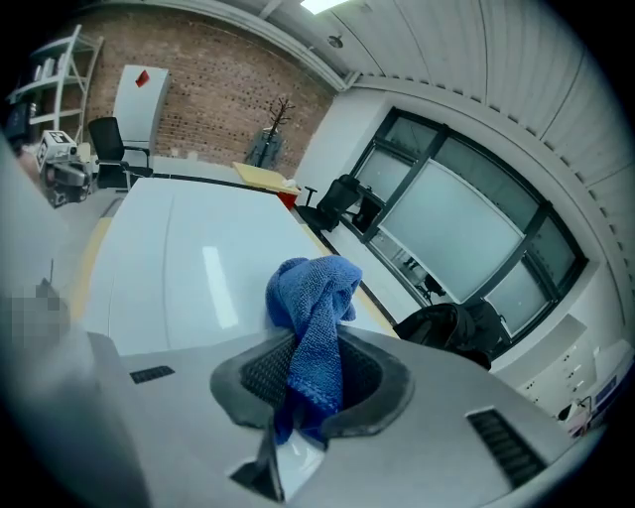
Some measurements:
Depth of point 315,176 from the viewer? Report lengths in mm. 2763 mm.
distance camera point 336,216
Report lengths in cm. 199.4 cm.
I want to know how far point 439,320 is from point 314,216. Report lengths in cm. 187.9 cm.
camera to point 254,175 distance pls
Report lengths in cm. 135.7 cm.
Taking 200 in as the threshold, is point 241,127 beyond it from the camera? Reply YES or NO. NO.
